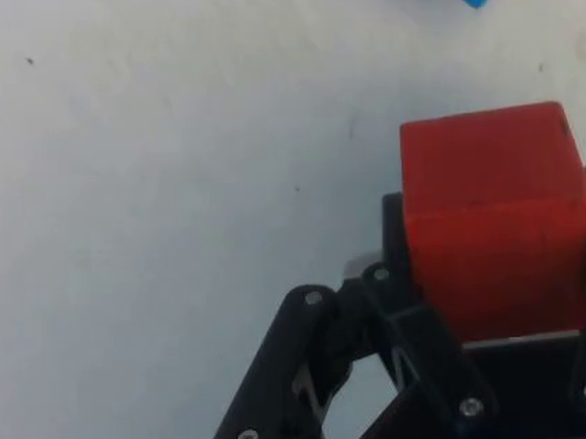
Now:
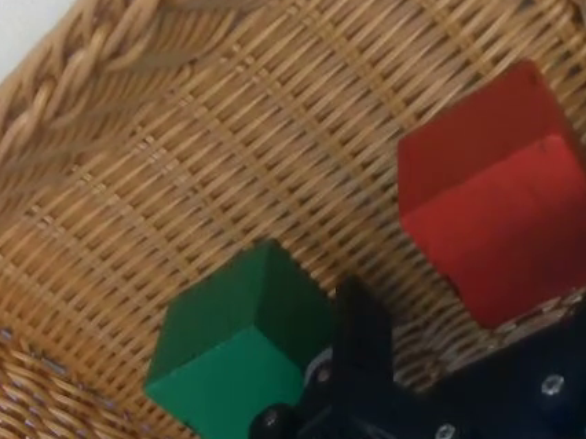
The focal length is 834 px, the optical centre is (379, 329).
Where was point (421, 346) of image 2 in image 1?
out of view
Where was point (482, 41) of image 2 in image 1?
out of view
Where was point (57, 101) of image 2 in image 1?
out of view
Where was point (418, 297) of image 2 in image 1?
out of view
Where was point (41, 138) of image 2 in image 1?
out of view
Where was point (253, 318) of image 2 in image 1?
out of view
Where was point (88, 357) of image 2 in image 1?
out of view
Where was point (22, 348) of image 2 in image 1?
out of view
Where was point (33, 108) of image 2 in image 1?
out of view
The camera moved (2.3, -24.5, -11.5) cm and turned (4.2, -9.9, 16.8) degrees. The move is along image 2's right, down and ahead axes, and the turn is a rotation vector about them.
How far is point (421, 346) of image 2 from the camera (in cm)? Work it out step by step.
Match in image 1: out of view, so can't triangulate
Depth by eye: about 33.1 cm
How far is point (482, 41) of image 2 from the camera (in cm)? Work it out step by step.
Match in image 1: out of view, so can't triangulate
Depth by eye: about 26.3 cm
